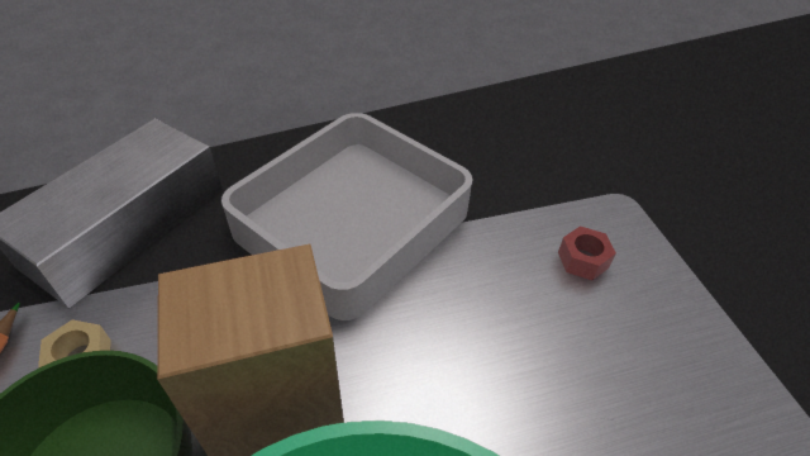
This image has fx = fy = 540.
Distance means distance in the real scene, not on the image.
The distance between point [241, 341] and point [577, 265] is 20.0 centimeters.
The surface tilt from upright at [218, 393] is 0°.
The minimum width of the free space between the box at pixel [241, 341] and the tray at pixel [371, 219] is 3.0 centimeters.
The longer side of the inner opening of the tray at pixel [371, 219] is 10.7 centimeters.
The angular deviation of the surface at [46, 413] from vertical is 11°.
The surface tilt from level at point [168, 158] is 0°.
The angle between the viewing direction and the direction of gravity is 42°.
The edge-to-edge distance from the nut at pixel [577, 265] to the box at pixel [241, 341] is 14.3 centimeters.
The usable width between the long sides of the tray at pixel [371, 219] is 9.4 centimeters.
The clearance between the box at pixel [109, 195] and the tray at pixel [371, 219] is 2.7 centimeters.
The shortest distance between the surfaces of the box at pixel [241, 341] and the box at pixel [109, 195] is 10.2 centimeters.
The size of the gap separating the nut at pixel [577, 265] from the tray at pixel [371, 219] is 5.9 centimeters.
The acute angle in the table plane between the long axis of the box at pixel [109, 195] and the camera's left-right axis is 57°.
